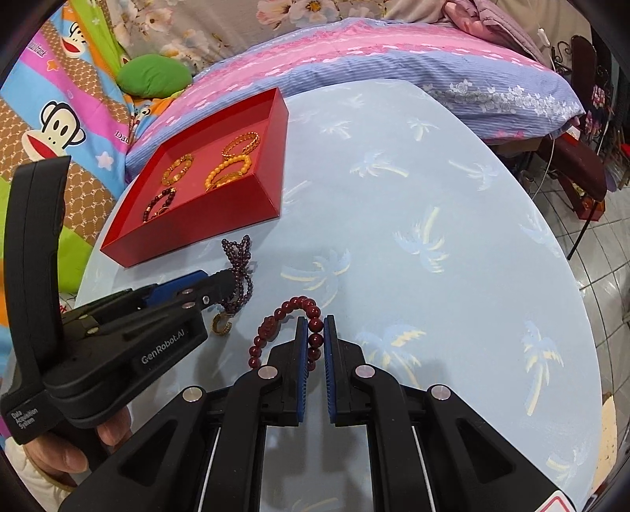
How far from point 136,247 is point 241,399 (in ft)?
0.81

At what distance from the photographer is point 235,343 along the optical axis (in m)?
0.16

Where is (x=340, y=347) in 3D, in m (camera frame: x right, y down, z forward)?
(0.010, 0.033, 0.093)

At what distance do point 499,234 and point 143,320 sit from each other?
0.22 metres

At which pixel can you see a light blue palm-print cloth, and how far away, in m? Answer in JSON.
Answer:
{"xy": [414, 197], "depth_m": 0.181}

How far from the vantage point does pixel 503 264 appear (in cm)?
13.3

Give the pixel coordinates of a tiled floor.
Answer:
[606,252]

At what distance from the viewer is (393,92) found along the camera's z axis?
0.29 meters

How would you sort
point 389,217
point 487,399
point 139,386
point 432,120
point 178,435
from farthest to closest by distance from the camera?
point 432,120 > point 389,217 > point 487,399 > point 139,386 > point 178,435

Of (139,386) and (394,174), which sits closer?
(139,386)

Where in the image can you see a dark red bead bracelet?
(293, 311)

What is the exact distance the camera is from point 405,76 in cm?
34.5

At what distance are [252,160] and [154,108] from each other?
0.73 metres

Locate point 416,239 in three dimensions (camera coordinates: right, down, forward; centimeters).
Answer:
(7.1, -1.8, 16.3)

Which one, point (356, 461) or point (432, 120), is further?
point (432, 120)

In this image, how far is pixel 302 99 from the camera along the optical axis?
348 mm

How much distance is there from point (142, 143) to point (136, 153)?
4.7 cm

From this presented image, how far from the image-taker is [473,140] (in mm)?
199

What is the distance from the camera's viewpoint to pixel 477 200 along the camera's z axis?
163 mm

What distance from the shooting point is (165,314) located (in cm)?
8.9
